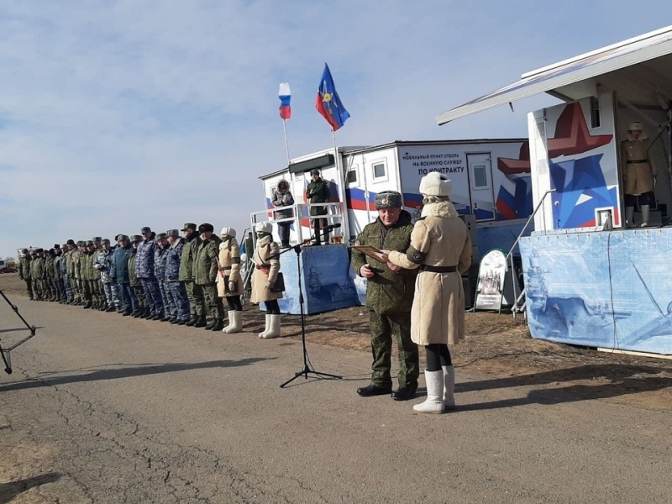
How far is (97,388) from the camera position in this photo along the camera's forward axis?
7.51 m

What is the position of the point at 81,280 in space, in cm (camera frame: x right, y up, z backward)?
(-859, -98, -2086)

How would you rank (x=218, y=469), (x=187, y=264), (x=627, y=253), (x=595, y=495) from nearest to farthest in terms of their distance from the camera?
1. (x=595, y=495)
2. (x=218, y=469)
3. (x=627, y=253)
4. (x=187, y=264)

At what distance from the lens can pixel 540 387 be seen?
20.2ft

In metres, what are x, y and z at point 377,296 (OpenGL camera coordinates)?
(0.40, -0.42, -5.90)

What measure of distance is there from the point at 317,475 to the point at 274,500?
0.44 m

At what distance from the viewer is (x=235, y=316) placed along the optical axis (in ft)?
38.5

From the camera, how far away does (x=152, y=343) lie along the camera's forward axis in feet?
36.0

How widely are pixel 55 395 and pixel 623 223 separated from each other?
7609 millimetres

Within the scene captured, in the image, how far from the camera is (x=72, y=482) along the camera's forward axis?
14.7 ft

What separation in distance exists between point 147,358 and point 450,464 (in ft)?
20.9

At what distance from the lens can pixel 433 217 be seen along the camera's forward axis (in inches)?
210

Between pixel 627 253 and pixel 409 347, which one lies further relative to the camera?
pixel 627 253

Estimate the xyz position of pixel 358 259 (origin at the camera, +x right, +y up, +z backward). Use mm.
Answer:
(221, -71, -6125)

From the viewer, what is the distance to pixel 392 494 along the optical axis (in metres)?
3.85

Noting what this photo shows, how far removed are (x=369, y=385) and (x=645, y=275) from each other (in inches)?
138

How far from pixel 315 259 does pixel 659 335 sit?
801 cm

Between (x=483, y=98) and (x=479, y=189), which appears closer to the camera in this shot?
(x=483, y=98)

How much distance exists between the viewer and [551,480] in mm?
3895

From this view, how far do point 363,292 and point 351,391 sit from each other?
754 centimetres

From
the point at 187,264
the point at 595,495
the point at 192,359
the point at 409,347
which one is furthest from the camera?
the point at 187,264

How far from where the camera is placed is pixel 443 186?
17.6 ft

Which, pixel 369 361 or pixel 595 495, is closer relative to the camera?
pixel 595 495
